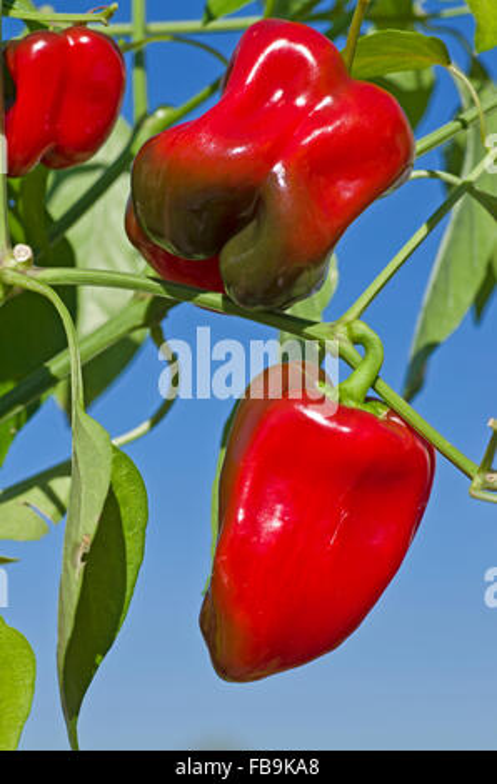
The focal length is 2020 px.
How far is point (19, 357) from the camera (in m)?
0.793
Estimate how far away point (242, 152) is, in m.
0.627
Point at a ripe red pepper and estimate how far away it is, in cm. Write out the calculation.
Location: (307, 527)
Endpoints: (244, 678), (361, 404)
Span in the image = sqrt((361 - 244)^2 + (678 - 404)^2) = 298 px
Actual span ≈ 9.7 cm
Depth = focal length * actual span / span in the image = 2020 * 9.7 / 298 = 65.8 cm
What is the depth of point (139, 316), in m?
0.721
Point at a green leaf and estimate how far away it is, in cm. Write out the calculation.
Location: (99, 579)
Endpoints: (72, 746), (125, 456)
Span in the image = sqrt((125 - 72)^2 + (746 - 456)^2) = 295 px
Actual span ≈ 9.2 cm
Depth = focal length * actual span / span in the image = 2020 * 9.2 / 295 = 63.0 cm
